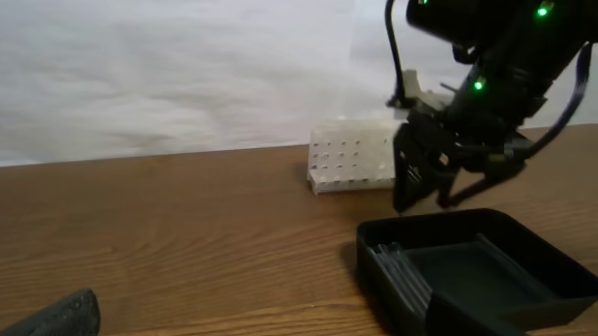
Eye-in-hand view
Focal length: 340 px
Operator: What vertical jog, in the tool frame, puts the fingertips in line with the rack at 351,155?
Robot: down: 98 mm
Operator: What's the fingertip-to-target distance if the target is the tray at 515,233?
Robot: 380 mm
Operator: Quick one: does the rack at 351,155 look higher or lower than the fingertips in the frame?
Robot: higher
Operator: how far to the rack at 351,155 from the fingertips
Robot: 413 mm
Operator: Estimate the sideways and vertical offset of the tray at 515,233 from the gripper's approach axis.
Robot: right: 269 mm and down: 129 mm
